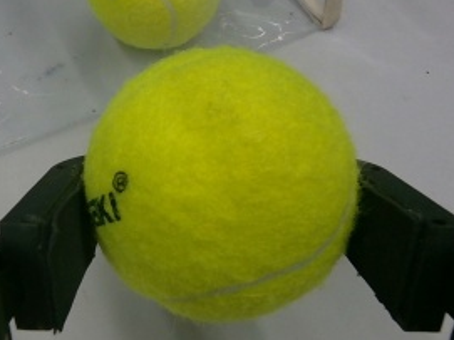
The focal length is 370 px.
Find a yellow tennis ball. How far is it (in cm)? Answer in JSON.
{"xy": [220, 173], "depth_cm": 6.6}
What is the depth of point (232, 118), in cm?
6.7
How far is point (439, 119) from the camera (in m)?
0.189
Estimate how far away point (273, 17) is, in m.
0.216
